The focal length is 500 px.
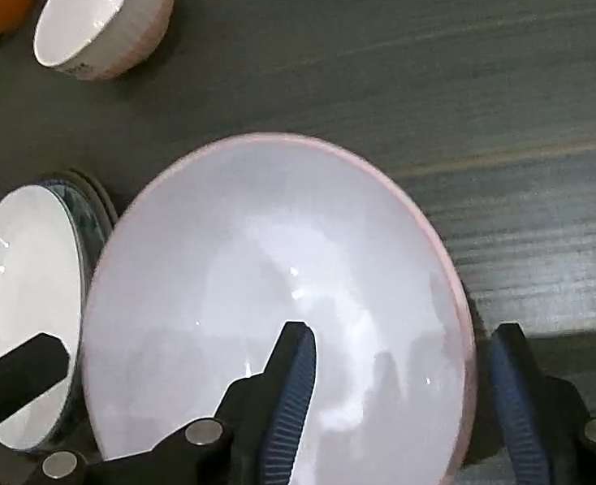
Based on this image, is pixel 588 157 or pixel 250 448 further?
pixel 588 157

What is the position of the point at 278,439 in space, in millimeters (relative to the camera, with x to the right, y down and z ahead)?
(-5, 37, 89)

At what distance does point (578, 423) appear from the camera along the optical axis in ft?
0.247

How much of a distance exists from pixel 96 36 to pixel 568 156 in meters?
0.273

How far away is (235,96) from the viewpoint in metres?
0.289

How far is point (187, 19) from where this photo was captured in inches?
12.87

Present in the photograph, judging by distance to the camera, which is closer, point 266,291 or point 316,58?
point 266,291

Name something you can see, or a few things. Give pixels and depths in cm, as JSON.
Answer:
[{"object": "pink-edged bowl", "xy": [255, 305], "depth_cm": 21.9}, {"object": "flowered plate", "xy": [19, 290], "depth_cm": 34.1}]

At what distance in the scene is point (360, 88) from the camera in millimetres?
251

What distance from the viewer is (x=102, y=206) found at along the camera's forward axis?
0.955ft

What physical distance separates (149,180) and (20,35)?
1.080 feet

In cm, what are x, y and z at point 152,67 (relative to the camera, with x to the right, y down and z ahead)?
(-10.8, -12.0, 33.1)

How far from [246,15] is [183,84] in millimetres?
61

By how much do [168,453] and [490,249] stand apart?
16.7cm

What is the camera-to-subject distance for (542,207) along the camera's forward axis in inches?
7.72

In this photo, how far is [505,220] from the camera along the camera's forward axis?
20.3 centimetres

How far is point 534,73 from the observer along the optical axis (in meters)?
0.210

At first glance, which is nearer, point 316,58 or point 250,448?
point 250,448
